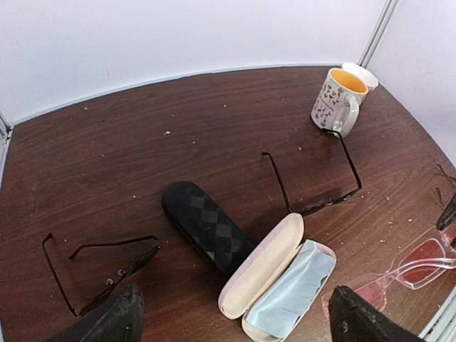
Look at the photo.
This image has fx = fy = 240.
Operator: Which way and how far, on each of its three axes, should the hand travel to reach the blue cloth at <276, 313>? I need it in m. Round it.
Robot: Right 0.05m, down 0.17m, forward 0.11m
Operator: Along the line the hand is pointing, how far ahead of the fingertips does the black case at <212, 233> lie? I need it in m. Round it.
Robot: About 0.18m
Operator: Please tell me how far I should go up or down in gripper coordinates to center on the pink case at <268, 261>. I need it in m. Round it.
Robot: Down 0.13m
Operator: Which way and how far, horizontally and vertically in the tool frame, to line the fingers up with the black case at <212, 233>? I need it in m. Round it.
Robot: Left 0.03m, down 0.10m
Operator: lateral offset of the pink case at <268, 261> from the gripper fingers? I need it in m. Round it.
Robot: Right 0.04m
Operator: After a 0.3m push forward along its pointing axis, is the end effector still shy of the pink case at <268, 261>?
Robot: No
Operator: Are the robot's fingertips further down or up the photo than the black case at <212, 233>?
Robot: Down
